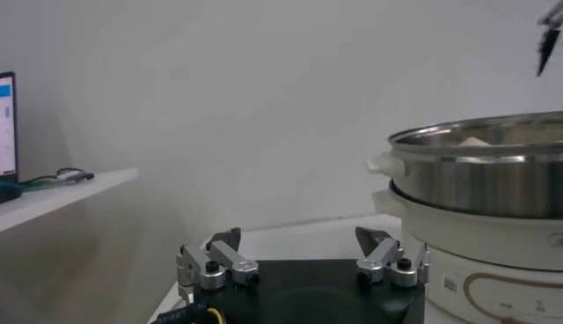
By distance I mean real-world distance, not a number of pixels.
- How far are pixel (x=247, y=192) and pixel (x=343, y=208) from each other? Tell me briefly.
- Roughly 24.5 cm.
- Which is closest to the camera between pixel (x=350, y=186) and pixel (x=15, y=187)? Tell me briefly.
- Looks like pixel (x=15, y=187).
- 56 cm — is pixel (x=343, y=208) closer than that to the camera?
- no
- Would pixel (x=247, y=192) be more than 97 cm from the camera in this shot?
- no
